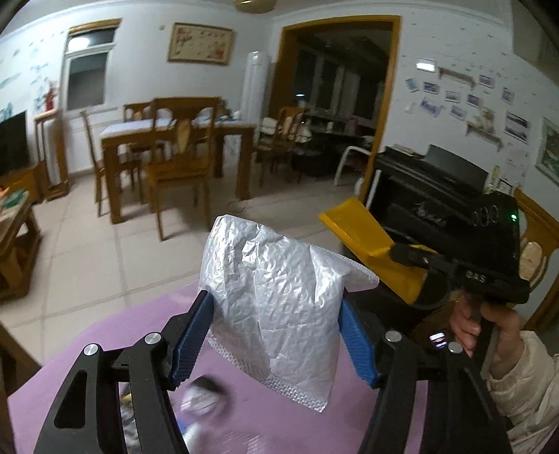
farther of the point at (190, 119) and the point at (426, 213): the point at (426, 213)
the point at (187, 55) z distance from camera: 2.61 meters
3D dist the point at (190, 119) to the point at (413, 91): 2.17 meters
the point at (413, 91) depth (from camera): 1.76 meters
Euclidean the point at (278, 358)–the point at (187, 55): 4.03 meters
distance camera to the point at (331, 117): 4.17 meters
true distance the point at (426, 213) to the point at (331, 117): 3.40 meters
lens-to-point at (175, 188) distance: 2.43 meters
